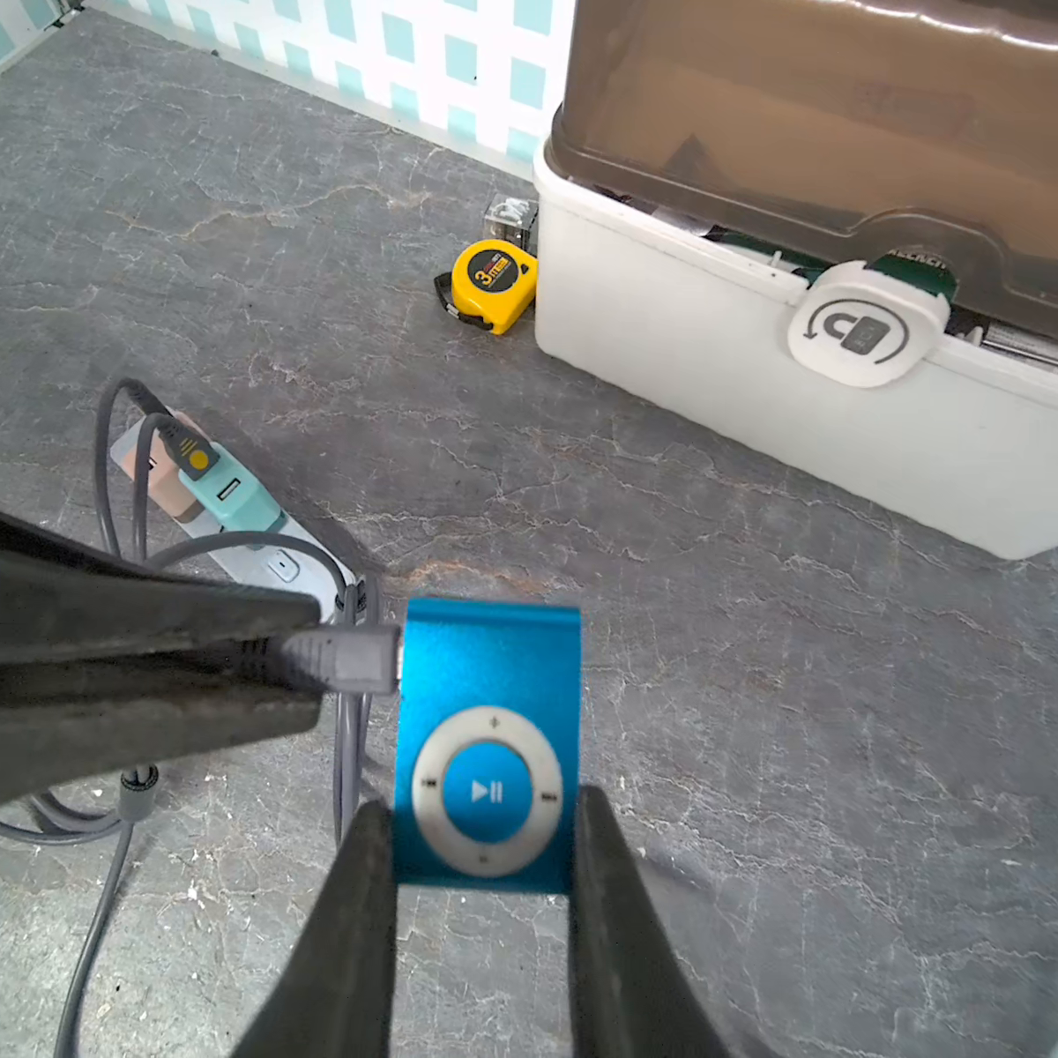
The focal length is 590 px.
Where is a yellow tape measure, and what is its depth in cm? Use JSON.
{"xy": [492, 279], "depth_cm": 39.9}
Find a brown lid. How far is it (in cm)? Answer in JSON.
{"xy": [850, 133], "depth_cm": 21.1}
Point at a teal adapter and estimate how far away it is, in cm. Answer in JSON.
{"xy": [221, 500], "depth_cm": 29.2}
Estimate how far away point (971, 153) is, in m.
0.198
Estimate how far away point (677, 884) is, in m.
0.285
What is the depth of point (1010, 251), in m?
0.210
